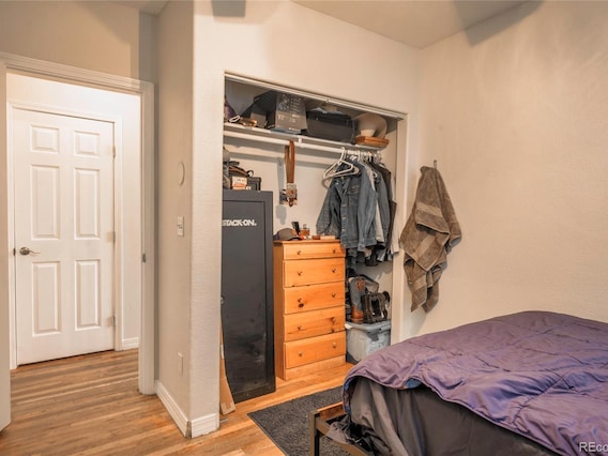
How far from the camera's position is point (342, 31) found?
255cm

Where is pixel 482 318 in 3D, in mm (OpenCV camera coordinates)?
(1263, 640, 2558)

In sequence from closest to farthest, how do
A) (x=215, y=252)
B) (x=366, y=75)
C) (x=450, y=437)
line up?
1. (x=450, y=437)
2. (x=215, y=252)
3. (x=366, y=75)

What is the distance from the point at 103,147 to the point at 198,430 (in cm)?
255

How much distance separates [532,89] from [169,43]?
2.31 metres

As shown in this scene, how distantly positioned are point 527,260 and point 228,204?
1948 millimetres

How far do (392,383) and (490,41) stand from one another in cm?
241

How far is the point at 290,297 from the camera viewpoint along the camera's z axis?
2813 mm

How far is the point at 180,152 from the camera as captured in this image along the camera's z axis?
217 cm

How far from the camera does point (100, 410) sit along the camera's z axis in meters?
2.35

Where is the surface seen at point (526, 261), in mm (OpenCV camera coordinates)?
(1412, 214, 2294)

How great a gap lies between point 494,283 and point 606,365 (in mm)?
1219

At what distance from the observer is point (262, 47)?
222 cm

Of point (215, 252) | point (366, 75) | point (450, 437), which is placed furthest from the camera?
point (366, 75)

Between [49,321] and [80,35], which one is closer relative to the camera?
[80,35]

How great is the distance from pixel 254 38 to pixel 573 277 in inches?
91.9

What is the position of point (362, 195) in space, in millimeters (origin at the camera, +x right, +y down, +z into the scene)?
(478, -267, 2956)

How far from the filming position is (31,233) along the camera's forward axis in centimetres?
306

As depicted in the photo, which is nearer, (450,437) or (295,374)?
(450,437)

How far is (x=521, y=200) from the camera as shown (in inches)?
91.2

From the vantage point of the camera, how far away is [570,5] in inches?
82.1

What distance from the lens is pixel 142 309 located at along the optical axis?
2521mm

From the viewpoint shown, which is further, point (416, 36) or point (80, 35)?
point (416, 36)
